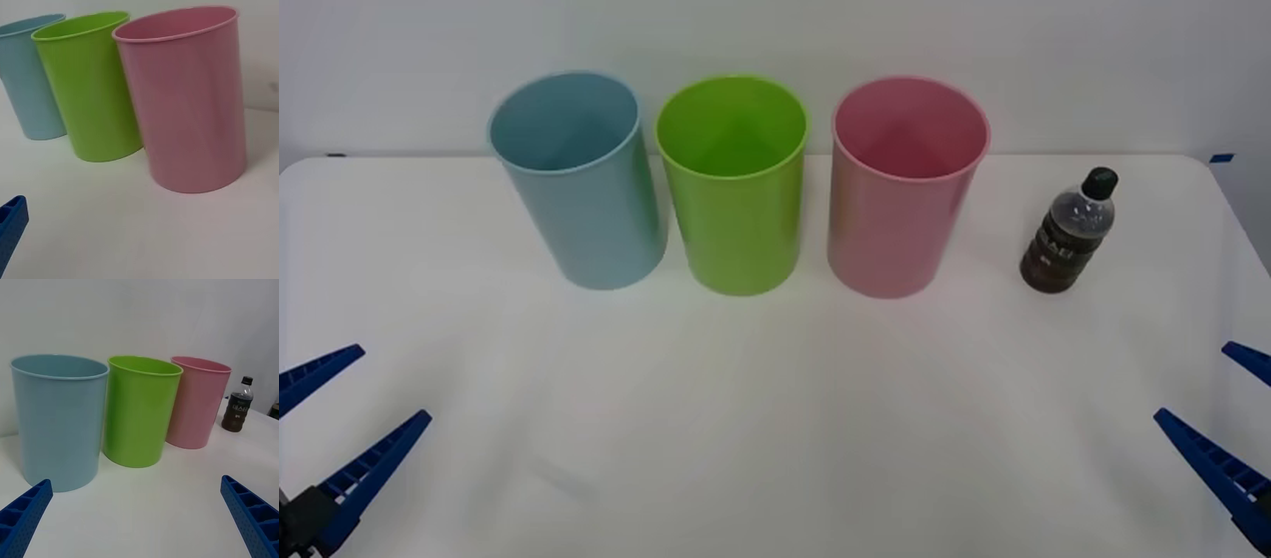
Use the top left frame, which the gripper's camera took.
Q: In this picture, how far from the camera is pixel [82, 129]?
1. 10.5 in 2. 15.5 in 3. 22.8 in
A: 3
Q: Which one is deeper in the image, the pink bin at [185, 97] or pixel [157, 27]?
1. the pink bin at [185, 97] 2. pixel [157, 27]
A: 2
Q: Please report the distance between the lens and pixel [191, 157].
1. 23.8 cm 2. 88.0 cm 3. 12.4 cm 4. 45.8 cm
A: 4
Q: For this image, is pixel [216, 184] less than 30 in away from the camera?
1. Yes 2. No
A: 1
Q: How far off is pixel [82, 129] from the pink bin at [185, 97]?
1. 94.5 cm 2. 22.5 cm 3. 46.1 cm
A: 2
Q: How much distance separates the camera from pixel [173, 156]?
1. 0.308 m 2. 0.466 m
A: 2
